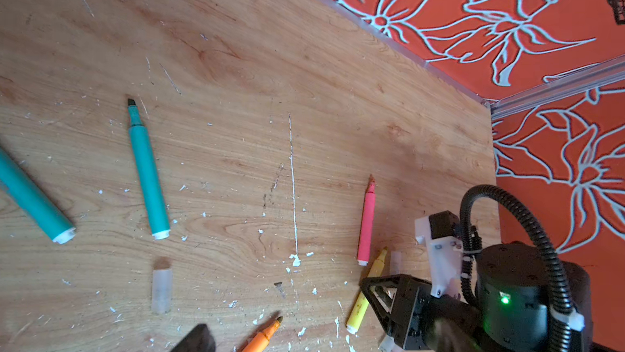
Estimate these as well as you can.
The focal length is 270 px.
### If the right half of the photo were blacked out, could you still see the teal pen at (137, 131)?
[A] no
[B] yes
[B] yes

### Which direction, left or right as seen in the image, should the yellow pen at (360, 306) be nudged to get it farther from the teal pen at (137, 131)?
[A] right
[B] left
[A] right

